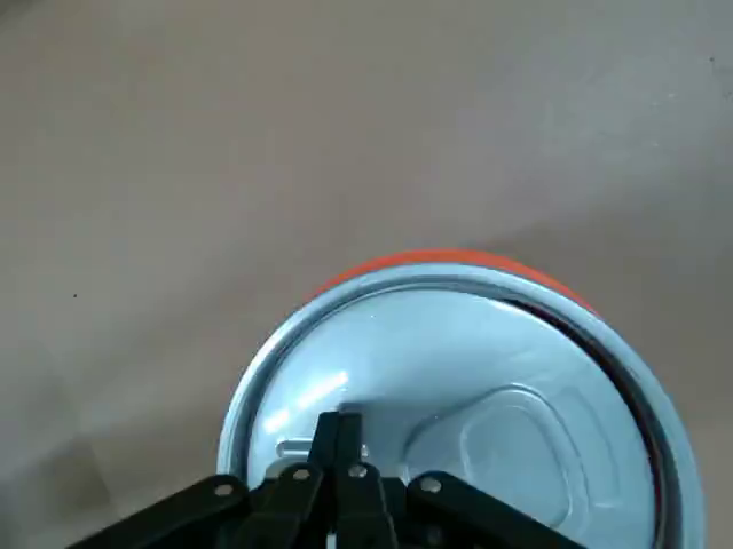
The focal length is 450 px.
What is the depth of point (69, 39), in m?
0.419
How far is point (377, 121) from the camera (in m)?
0.366
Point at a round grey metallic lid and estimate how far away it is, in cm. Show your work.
Position in the image: (466, 386)
Edges: (255, 359), (638, 429)
Size in the image = √((638 − 255)² + (429 − 359)²) = 389 px
Real size ≈ 12.8 cm
Depth = focal length × real size / size in the image = 450 × 12.8 / 389 = 14.8 cm
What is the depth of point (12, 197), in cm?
43.3
